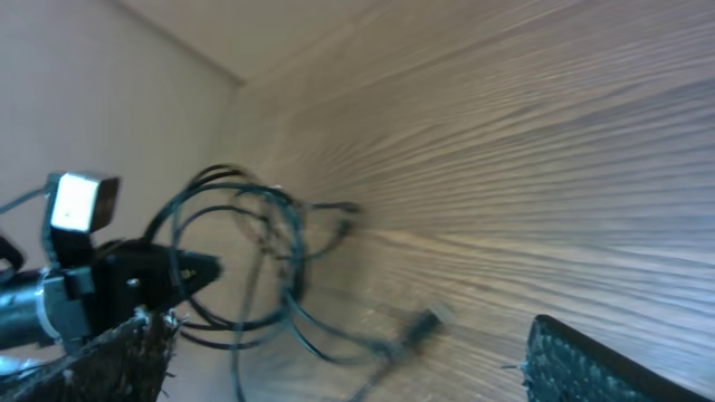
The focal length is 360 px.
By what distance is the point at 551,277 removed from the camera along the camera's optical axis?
25.0 centimetres

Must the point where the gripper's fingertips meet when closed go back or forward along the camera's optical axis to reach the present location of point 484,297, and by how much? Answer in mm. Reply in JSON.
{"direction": "forward", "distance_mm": 185}

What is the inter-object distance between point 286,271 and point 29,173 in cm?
63.8

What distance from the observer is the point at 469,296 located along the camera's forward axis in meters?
0.29

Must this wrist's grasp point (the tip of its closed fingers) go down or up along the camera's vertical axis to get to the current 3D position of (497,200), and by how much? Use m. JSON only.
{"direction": "up", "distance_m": 0.034}

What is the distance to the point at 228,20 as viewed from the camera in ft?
2.44

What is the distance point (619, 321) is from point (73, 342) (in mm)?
361

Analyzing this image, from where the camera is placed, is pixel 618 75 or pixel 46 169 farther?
pixel 46 169

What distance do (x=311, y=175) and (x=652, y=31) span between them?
40.5 cm

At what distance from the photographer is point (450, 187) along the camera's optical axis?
1.123 ft

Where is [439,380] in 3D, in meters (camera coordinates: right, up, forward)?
(0.067, -0.142, 0.284)

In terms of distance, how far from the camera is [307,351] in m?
0.41

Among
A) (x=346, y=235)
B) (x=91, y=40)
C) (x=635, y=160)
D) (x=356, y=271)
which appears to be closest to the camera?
(x=635, y=160)

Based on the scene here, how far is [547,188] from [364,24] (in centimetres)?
43.8

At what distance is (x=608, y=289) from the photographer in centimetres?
22.4

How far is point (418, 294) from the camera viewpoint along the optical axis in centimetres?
32.6

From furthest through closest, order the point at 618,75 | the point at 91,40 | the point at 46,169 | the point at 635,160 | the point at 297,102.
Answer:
the point at 91,40 > the point at 46,169 > the point at 297,102 > the point at 618,75 > the point at 635,160

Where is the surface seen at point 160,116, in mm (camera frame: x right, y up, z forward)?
(-483, 205, 895)

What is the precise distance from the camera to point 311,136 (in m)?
0.58

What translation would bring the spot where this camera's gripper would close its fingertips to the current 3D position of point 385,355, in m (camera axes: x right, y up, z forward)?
(0.029, -0.107, 0.234)

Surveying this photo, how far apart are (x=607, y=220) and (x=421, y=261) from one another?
151 millimetres

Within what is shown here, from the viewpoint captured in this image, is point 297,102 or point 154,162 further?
point 154,162

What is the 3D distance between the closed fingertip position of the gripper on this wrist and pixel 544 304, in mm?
204

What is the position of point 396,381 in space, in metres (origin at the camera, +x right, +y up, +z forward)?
(0.036, -0.158, 0.312)

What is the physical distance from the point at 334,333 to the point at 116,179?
25.4cm

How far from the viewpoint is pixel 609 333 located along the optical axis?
0.708ft

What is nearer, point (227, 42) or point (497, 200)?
point (497, 200)
